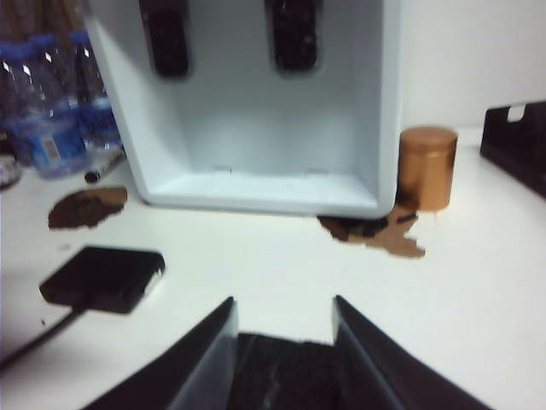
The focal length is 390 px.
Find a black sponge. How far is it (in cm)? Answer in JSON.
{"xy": [286, 371], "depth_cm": 18.2}
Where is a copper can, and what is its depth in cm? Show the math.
Pixel: (426, 167)
Endpoints: (424, 211), (429, 127)
Span in pixels = √((429 - 424)² + (211 - 127)²) = 84 px
Real span ≈ 7.5 cm
Depth = focal length × real span / span in pixels = 390 × 7.5 / 84 = 34.8 cm
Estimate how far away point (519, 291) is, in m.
0.260
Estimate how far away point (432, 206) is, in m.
0.349
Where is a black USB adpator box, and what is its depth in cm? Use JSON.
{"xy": [101, 278], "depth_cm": 27.3}
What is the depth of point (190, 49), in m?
0.319
